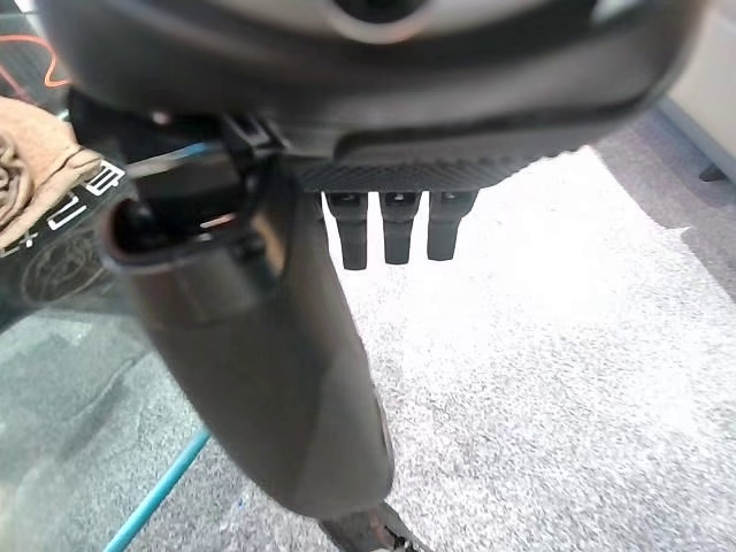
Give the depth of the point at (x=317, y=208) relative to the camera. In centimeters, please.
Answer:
7.3 cm
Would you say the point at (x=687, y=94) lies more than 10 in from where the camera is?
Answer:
Yes
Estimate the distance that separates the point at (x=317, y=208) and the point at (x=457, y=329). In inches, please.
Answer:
19.7 in
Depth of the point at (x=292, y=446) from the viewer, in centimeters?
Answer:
8.0 cm
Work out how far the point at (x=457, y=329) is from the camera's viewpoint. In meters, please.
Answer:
0.542 m
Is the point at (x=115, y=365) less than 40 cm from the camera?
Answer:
No
